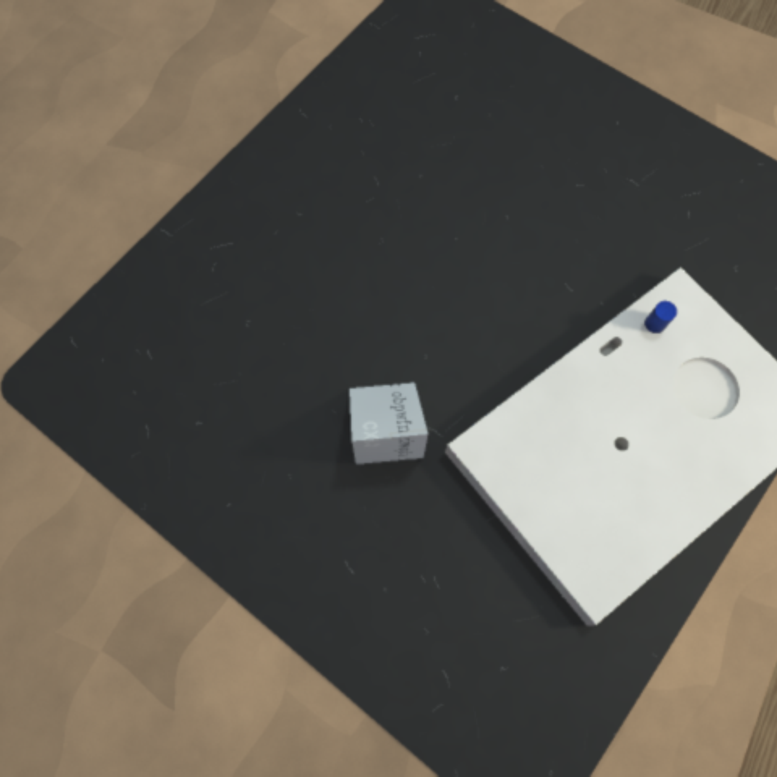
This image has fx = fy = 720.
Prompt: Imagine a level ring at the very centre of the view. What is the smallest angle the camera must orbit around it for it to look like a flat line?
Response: 71°

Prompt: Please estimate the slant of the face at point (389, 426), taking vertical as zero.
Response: 43°

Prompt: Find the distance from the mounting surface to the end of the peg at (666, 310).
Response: 21mm

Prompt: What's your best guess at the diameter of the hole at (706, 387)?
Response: 42mm

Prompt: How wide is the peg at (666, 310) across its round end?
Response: 14mm

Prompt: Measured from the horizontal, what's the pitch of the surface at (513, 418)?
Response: 0°

